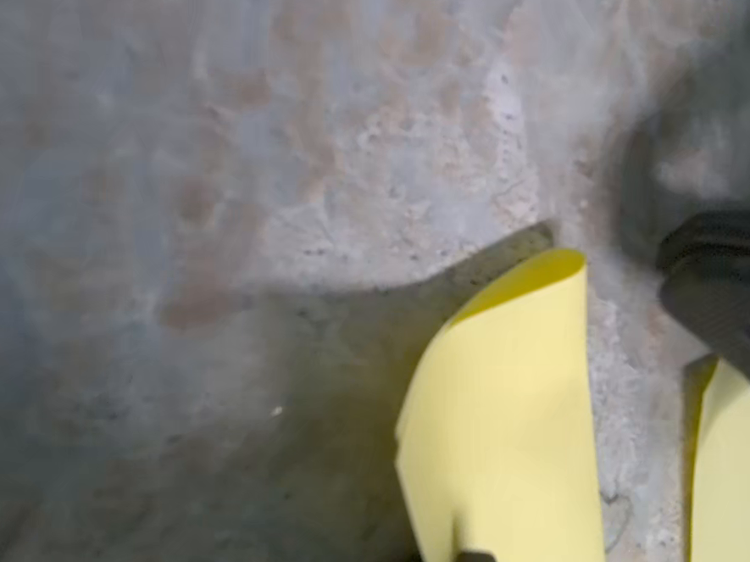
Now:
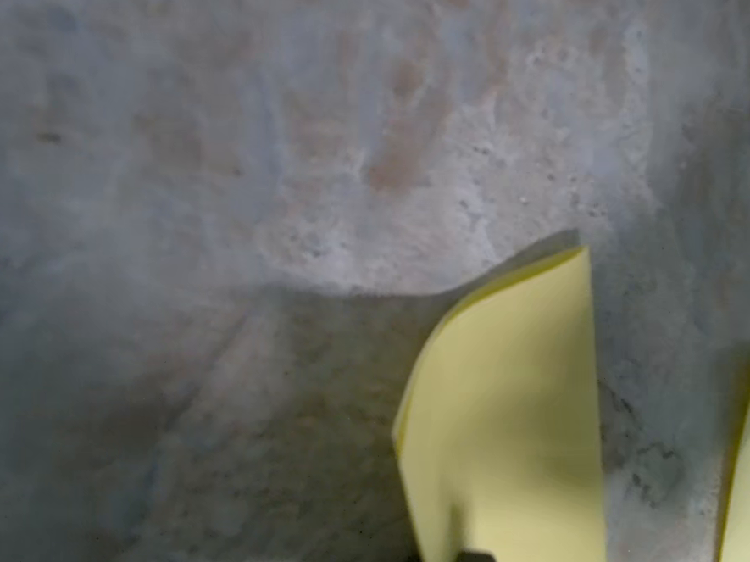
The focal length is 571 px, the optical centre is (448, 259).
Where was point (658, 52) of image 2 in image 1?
[533, 92]
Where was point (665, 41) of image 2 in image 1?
[540, 78]
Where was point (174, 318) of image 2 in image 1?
out of view
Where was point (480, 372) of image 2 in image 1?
moved
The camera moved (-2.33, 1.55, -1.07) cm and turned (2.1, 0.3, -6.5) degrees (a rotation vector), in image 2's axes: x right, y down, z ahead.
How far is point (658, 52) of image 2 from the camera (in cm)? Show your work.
Same point in image 1: (533, 92)
Lens distortion: small, but non-square pixels can throw off triangulation
Depth by eye ~ 10.7 cm
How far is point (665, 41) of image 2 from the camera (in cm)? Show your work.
Same point in image 1: (540, 78)
Lens distortion: small, but non-square pixels can throw off triangulation
Depth by eye ~ 10.8 cm
